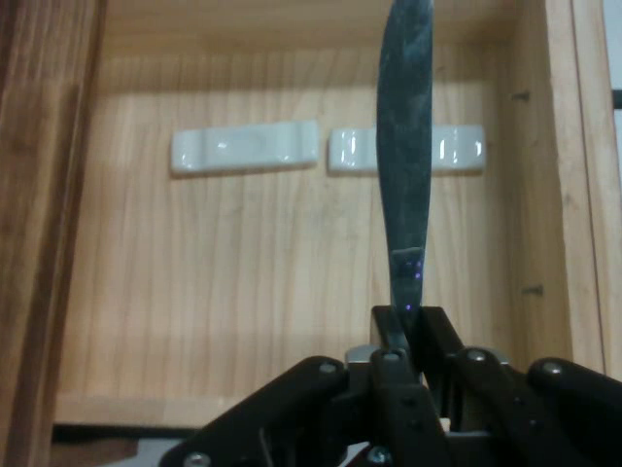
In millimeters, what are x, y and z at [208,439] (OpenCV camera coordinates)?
(-18, 37, 105)

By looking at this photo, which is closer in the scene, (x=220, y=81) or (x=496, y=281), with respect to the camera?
(x=496, y=281)

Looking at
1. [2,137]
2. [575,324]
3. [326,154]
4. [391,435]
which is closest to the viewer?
[391,435]

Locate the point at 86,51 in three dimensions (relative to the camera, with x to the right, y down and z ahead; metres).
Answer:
(-0.142, -0.114, 0.372)

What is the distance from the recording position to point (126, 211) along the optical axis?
1.498 feet

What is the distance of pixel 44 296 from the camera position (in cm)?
33.2

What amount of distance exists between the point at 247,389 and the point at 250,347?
2.9 cm

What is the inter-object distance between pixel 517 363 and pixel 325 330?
129 millimetres

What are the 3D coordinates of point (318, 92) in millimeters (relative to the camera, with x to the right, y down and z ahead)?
(5, -111, 465)

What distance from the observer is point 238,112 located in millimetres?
468

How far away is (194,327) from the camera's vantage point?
1.398 feet

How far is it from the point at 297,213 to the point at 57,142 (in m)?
0.17

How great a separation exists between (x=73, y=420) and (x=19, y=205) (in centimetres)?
12.6

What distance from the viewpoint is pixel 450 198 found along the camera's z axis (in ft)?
1.41

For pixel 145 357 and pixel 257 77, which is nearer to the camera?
pixel 145 357

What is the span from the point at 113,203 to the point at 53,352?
6.26 inches

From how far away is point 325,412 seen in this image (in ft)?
0.42

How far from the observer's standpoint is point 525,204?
1.322 ft

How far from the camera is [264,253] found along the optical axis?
43.6 cm

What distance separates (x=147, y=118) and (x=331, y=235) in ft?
0.59

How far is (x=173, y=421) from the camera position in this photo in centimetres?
31.3

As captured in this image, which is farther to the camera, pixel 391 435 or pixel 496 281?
pixel 496 281

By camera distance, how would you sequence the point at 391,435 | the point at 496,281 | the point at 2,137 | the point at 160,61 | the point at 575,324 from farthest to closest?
the point at 160,61, the point at 496,281, the point at 2,137, the point at 575,324, the point at 391,435
